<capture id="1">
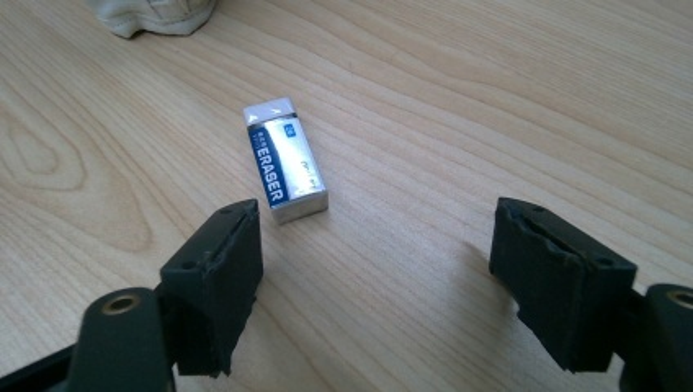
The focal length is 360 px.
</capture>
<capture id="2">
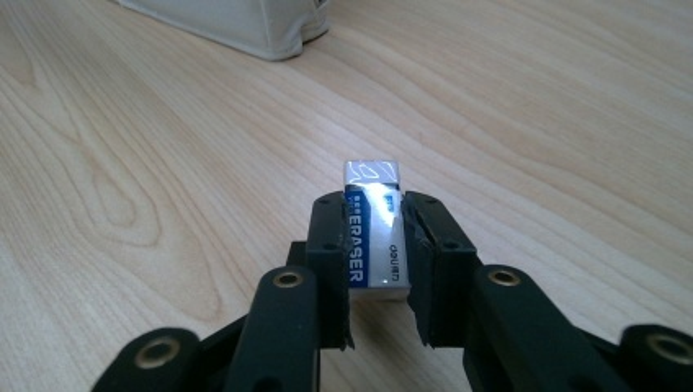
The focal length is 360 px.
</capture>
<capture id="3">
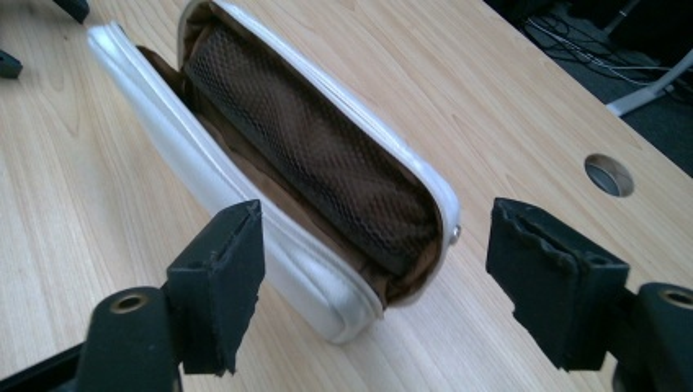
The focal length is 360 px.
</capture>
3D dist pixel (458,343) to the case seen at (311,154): 0.153 m.
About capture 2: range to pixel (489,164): 0.141 m.
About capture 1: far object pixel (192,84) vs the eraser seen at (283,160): Pixel (192,84).
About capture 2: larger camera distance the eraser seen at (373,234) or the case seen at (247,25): The case.
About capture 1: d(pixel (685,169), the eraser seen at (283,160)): 0.138 m.
